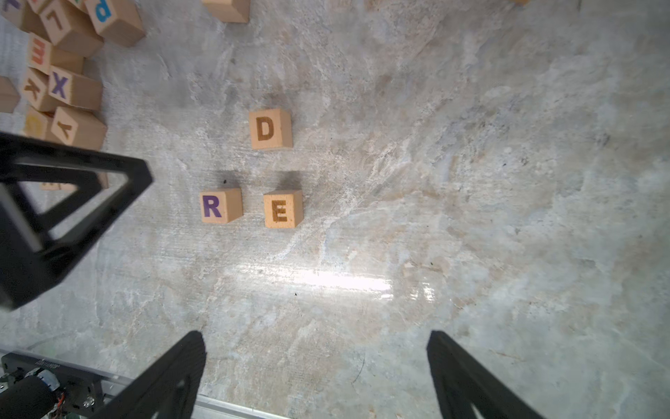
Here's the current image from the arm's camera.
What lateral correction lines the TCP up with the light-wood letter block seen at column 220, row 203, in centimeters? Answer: 9.8 cm left
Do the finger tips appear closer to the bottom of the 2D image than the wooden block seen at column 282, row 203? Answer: yes
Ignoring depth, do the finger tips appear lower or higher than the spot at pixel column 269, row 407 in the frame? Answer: higher
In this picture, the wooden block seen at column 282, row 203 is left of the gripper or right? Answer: left
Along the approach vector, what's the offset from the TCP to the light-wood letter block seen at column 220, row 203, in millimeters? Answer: approximately 141 mm
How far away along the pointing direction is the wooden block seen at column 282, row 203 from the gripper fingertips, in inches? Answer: approximately 5.1 in
